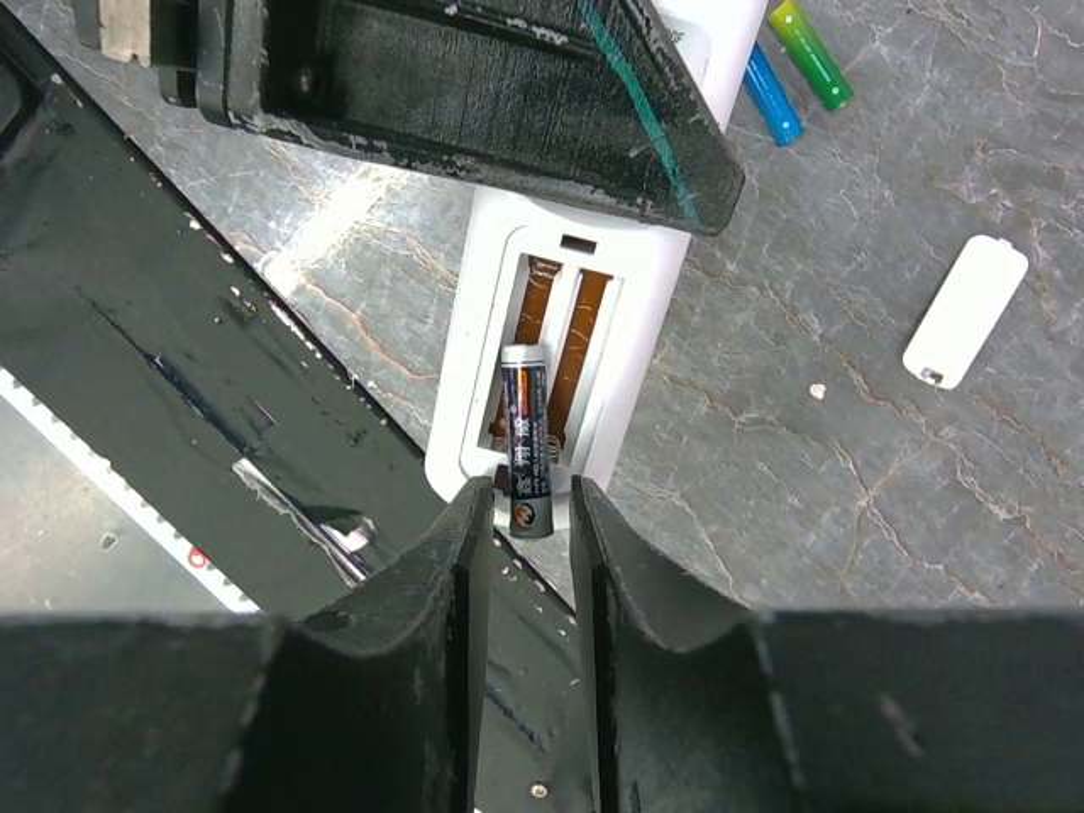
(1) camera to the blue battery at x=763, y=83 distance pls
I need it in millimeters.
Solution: I'd estimate 245 mm.
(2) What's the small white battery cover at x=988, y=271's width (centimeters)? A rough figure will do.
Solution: Close to 3 cm.
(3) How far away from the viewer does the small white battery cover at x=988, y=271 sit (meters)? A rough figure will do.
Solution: Close to 0.26 m.
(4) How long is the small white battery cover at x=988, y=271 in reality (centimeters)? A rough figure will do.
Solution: Around 6 cm, longest side.
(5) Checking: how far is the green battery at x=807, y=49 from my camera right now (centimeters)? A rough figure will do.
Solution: Looks like 24 cm.
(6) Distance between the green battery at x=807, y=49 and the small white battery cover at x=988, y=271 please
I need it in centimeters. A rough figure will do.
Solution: About 11 cm.
